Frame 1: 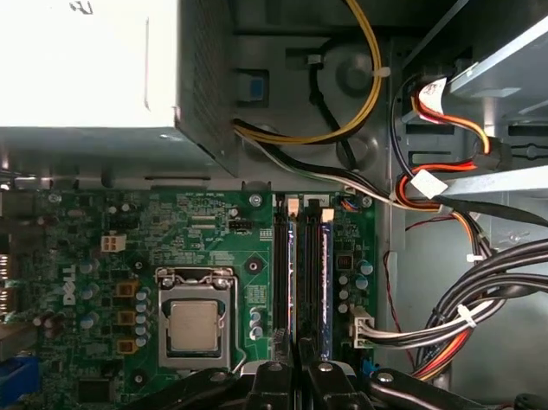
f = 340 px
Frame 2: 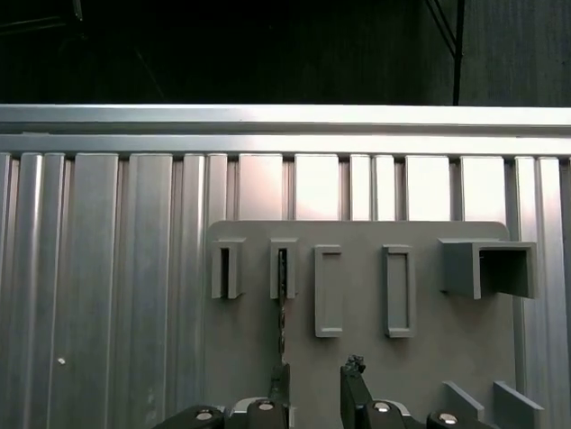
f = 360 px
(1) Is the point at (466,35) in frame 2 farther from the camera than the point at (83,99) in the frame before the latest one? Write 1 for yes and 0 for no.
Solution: 1
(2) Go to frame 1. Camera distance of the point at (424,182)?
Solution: 6.3 inches.
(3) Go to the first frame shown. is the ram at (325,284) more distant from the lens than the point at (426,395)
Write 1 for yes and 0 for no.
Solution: 1
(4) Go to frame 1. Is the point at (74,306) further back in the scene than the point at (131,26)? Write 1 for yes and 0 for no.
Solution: 1
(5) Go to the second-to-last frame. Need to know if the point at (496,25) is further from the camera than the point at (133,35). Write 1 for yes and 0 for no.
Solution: 1
